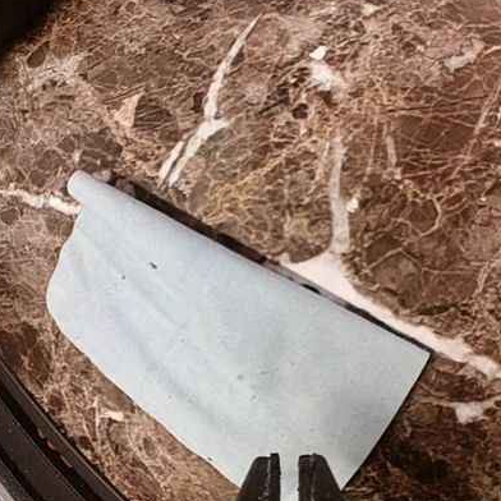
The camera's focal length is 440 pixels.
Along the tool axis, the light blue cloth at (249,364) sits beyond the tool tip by 3.9 centimetres.
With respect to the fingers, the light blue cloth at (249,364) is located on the left.
